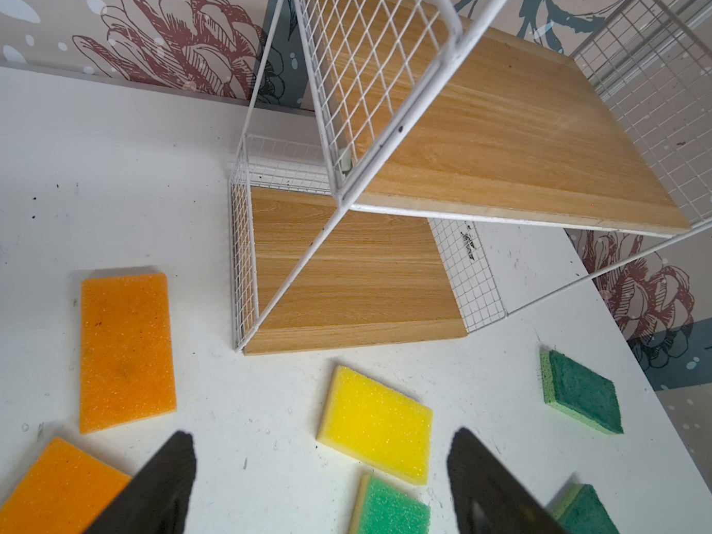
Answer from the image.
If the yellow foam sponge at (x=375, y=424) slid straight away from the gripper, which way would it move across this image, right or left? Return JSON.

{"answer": "right"}

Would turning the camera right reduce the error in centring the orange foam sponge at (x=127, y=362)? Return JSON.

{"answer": "no"}

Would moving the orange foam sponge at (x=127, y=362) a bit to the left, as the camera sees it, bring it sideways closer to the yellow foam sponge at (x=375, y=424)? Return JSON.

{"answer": "no"}

